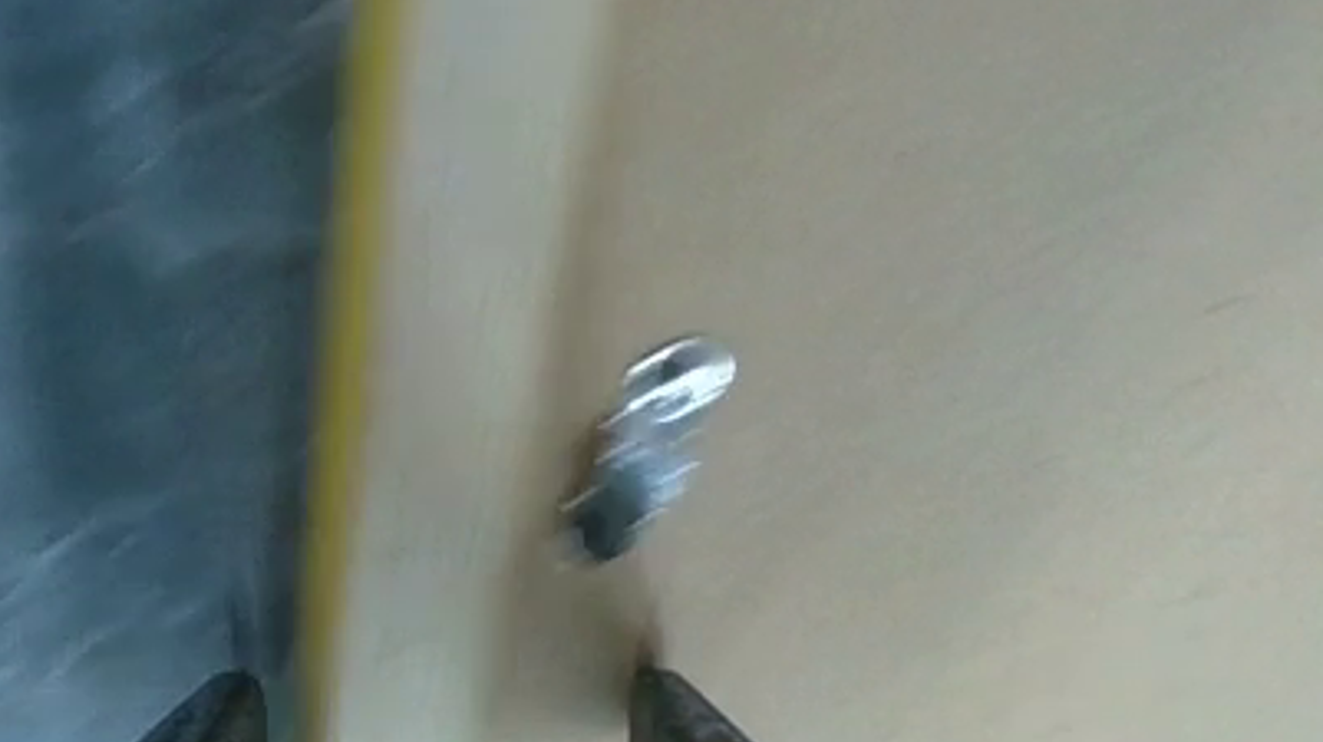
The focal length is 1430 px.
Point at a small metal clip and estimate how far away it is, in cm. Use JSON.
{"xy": [638, 463], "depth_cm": 14.1}
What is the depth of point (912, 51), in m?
0.121
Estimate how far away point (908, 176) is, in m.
0.128
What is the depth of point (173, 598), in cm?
14.5
